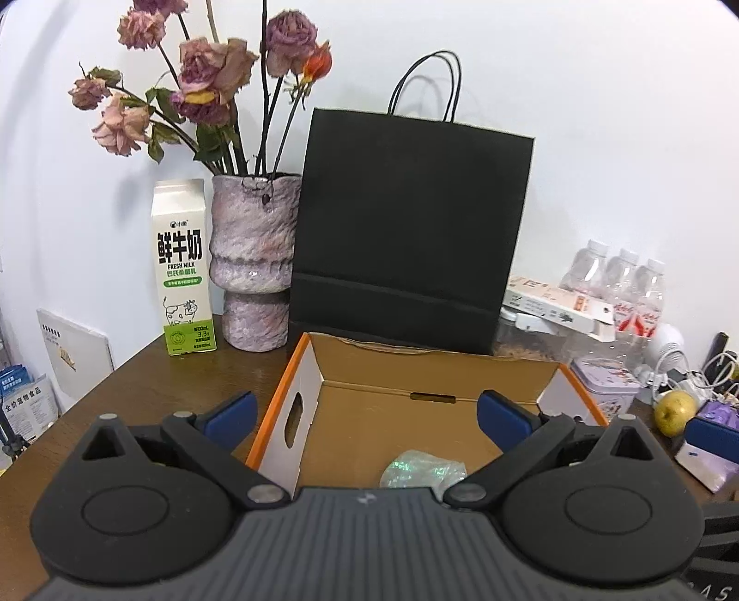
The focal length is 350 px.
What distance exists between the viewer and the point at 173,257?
376mm

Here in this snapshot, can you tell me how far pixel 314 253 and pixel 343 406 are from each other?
18.1 centimetres

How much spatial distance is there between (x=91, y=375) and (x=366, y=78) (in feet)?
3.306

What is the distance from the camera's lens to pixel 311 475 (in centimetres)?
28.8

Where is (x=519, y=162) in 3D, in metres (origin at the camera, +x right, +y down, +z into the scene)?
(0.158, -0.150, 0.311)

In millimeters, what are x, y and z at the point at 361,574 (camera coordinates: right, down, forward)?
(-1, 39, 39)

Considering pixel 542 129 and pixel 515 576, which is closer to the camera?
pixel 515 576

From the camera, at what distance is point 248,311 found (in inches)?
17.37

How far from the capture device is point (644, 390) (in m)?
0.424

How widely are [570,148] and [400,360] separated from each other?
0.380m

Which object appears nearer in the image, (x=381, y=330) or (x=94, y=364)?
(x=381, y=330)

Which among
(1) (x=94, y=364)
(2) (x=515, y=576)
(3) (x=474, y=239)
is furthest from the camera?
(1) (x=94, y=364)

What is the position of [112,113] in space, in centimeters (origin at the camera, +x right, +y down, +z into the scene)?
(-27.5, -20.9, 24.8)

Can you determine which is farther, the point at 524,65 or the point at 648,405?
the point at 648,405

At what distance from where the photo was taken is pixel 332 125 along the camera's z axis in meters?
0.346

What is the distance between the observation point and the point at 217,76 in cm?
25.1

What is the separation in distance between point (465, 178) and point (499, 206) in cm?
4.6

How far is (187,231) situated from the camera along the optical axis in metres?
0.374

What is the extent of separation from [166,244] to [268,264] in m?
0.134

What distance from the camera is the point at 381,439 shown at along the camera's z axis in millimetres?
344

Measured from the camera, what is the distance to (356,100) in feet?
1.374

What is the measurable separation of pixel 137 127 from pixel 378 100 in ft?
1.030

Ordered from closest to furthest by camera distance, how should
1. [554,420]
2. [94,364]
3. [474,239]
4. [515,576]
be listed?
[515,576], [554,420], [474,239], [94,364]
